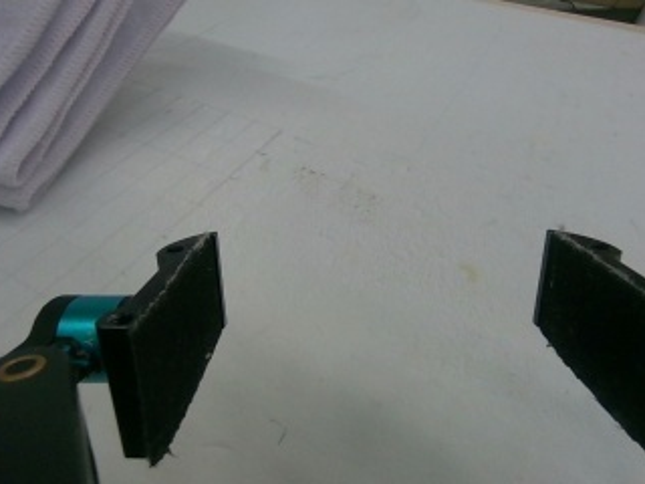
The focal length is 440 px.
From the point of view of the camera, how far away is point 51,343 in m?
0.074

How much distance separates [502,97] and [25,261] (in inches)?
10.84

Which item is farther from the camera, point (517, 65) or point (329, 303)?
point (517, 65)

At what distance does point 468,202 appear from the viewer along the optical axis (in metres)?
0.210

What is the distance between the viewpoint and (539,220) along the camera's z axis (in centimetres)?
20.1

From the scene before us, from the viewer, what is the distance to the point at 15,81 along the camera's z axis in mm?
190

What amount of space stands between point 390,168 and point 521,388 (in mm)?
124

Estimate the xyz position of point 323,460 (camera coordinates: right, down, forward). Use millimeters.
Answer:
(0, 67, 133)

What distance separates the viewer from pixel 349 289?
0.176 meters

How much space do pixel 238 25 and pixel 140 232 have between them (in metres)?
0.234

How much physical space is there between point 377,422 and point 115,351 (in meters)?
0.098

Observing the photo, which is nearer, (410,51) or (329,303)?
(329,303)

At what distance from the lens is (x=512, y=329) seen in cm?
16.3

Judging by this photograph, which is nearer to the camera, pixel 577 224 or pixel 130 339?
pixel 130 339

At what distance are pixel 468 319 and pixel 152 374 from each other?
0.127 m

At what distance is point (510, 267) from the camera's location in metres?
0.183

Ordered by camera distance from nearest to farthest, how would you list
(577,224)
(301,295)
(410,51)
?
1. (301,295)
2. (577,224)
3. (410,51)

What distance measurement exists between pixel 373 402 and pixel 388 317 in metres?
0.034

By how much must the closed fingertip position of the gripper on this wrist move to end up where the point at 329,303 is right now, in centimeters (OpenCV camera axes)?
(-0.9, 1.8, 6.0)

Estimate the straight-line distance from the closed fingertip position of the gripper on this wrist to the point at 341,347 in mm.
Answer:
57

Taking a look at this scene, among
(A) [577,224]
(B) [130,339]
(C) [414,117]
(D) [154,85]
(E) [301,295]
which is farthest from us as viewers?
(D) [154,85]

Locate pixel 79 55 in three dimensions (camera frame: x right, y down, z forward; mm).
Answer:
(-109, -84, 198)

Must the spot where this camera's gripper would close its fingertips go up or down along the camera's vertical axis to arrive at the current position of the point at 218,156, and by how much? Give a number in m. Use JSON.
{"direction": "up", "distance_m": 0.053}

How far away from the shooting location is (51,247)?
0.639 feet

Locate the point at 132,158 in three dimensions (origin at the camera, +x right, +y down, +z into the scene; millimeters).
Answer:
(-102, -45, 238)

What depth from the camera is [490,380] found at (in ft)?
0.490

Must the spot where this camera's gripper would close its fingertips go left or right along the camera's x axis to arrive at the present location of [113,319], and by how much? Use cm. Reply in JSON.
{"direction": "left", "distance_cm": 4.4}
